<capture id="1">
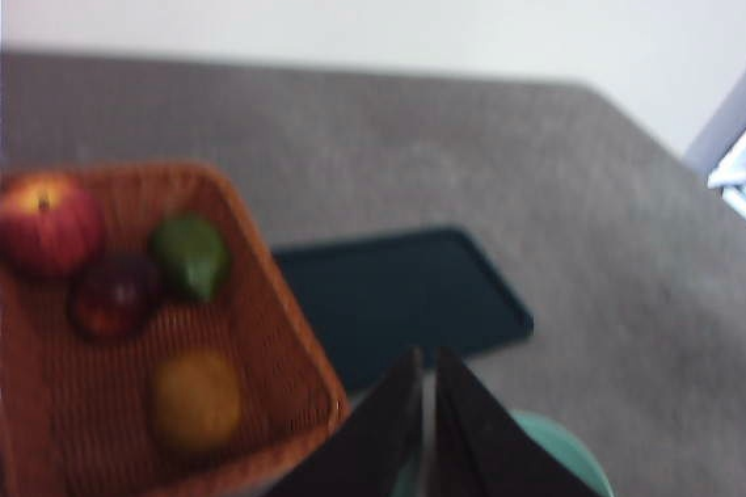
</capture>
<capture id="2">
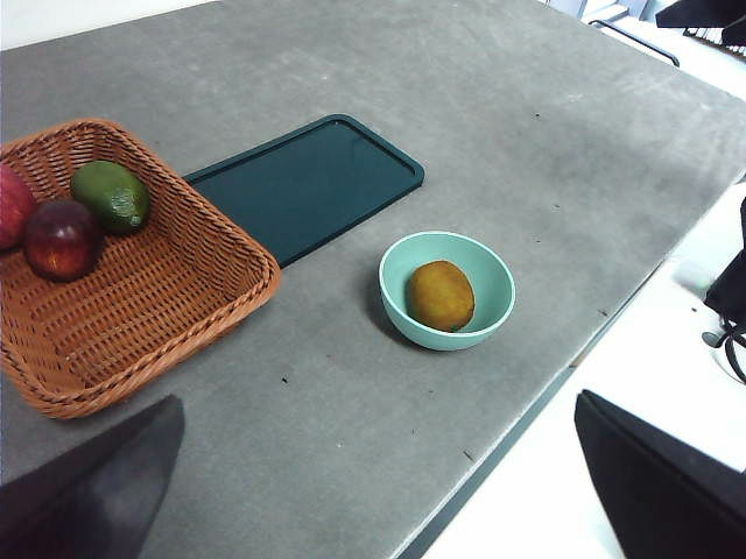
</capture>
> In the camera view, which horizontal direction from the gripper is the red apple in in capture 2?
left
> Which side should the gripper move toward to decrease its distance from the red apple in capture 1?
left
